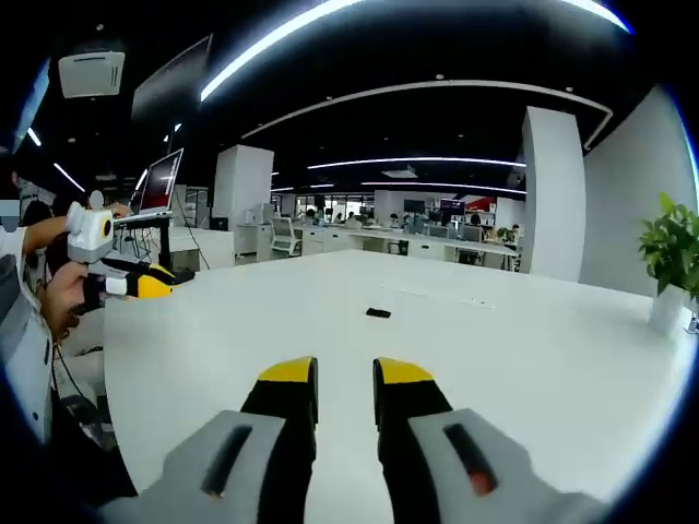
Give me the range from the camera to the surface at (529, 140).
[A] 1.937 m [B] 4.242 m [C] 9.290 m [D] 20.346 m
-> A
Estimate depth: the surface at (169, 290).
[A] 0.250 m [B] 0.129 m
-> A
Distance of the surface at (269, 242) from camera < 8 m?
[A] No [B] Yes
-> B
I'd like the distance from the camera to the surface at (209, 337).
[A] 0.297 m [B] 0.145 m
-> A
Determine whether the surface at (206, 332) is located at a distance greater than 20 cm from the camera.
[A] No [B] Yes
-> B
